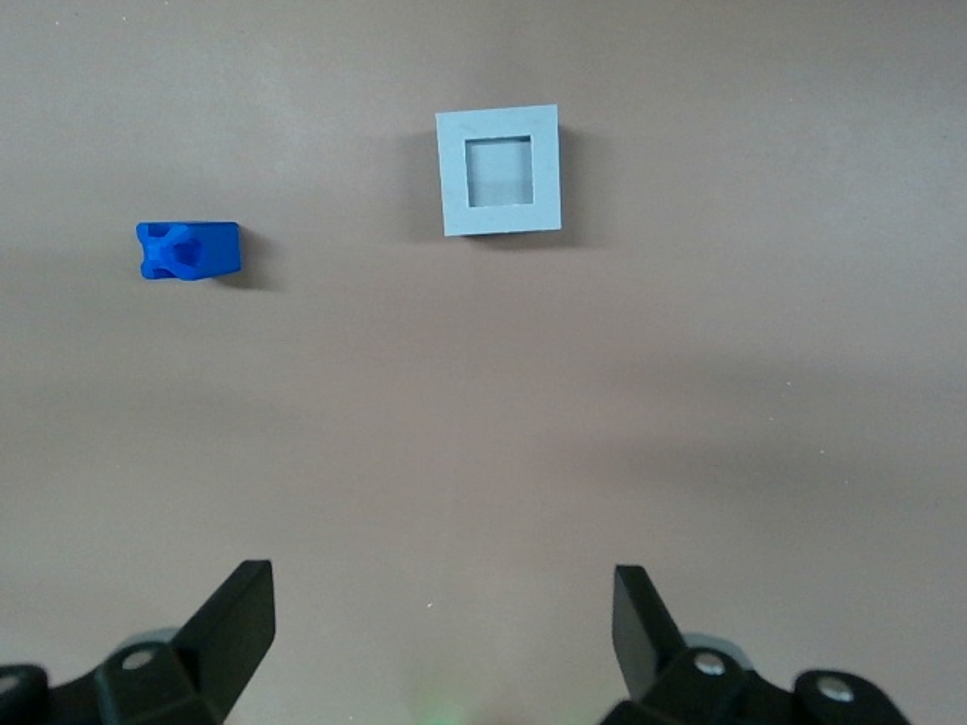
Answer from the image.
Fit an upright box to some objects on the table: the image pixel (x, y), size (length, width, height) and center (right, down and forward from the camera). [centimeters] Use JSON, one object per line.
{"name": "blue plastic block", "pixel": [186, 251], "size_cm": [6.4, 4.5, 6.6], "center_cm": [-25.6, -9.9, 51.4]}

